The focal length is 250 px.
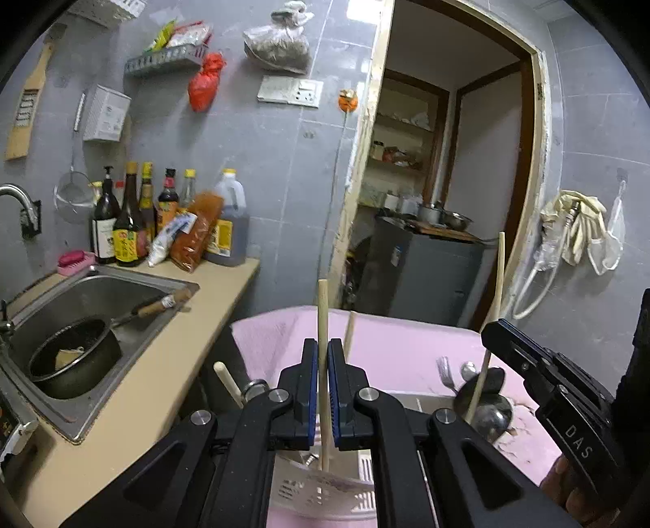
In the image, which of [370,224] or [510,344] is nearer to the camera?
[510,344]

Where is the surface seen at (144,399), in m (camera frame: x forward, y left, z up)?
(0.218, 0.211, -0.139)

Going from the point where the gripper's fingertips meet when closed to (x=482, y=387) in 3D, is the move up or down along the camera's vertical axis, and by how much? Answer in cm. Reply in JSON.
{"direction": "down", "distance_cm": 4.4}

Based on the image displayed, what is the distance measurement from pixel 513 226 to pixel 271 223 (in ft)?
3.06

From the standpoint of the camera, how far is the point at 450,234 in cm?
113.8

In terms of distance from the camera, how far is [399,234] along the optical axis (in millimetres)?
1200

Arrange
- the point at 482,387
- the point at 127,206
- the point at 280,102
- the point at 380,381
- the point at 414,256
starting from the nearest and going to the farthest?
the point at 482,387
the point at 380,381
the point at 127,206
the point at 280,102
the point at 414,256

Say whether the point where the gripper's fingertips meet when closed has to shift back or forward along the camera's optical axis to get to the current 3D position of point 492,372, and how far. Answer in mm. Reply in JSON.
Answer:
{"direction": "forward", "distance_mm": 19}

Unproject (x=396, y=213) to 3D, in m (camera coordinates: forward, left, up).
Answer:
(1.835, -0.585, 0.545)

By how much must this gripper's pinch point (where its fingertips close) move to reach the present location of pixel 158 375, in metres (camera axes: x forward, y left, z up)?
(0.130, 0.213, -0.085)

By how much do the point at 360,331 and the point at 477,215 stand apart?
1305 millimetres

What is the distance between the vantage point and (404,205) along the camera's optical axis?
1.82m

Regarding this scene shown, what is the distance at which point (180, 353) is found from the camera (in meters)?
0.31

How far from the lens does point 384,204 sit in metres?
1.84

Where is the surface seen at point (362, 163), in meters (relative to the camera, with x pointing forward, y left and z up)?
(0.652, -0.119, 0.344)

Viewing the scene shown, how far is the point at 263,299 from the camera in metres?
0.78

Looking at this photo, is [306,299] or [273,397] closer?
[273,397]

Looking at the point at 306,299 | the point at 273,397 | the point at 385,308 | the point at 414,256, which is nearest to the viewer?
the point at 273,397

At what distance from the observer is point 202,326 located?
0.38 metres

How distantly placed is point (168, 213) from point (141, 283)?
24.4cm

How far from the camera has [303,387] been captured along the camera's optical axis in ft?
0.28

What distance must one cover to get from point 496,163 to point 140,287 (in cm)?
168.0

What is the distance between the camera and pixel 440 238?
1122mm

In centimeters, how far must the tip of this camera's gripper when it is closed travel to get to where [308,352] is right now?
2.1

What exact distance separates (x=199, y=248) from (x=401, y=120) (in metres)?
1.87

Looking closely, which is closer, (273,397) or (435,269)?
(273,397)

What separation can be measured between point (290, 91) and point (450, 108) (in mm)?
1740
